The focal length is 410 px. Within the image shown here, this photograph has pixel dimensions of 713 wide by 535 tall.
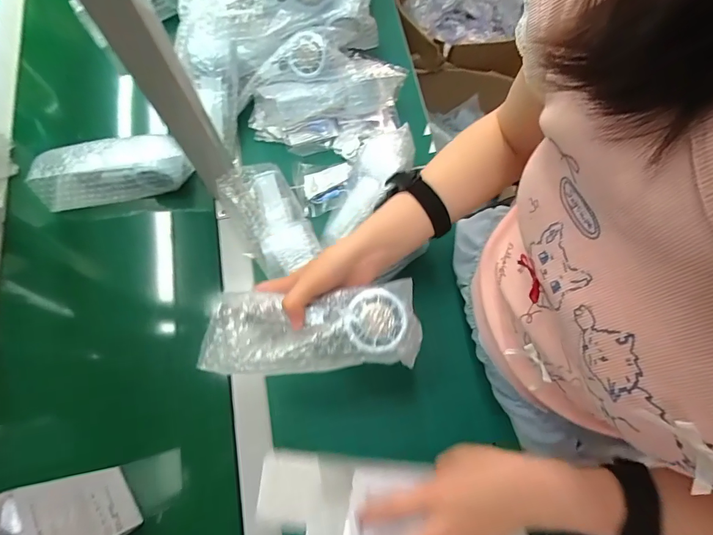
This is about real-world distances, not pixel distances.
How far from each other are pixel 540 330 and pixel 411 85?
0.53 meters

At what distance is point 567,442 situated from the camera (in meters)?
0.41

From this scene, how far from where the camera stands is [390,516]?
346 millimetres

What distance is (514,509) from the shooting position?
32.0cm

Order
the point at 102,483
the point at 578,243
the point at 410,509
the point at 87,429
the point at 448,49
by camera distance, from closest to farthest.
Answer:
the point at 578,243, the point at 410,509, the point at 102,483, the point at 87,429, the point at 448,49

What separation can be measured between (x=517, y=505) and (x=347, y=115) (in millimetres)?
524

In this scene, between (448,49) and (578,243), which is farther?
(448,49)

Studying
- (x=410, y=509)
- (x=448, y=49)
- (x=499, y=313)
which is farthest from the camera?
(x=448, y=49)

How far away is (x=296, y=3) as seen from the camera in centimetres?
55.6

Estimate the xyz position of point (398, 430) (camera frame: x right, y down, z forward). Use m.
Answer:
(0.057, 0.221, 0.561)

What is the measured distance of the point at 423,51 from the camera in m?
1.14

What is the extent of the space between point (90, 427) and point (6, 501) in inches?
14.92

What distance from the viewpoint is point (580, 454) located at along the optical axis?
0.41 m

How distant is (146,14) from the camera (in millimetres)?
347

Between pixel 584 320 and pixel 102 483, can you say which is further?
pixel 102 483

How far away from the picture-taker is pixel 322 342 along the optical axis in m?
0.36

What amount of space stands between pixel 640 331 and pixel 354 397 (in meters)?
0.43

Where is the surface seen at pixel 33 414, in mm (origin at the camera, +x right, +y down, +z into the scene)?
(-495, 225, 632)

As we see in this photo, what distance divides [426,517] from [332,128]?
0.51 m

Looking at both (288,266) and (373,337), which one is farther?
(288,266)

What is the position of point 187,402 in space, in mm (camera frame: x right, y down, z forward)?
(-331, 264, 807)

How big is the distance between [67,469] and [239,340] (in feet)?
1.67

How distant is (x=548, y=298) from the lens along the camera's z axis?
0.26 metres
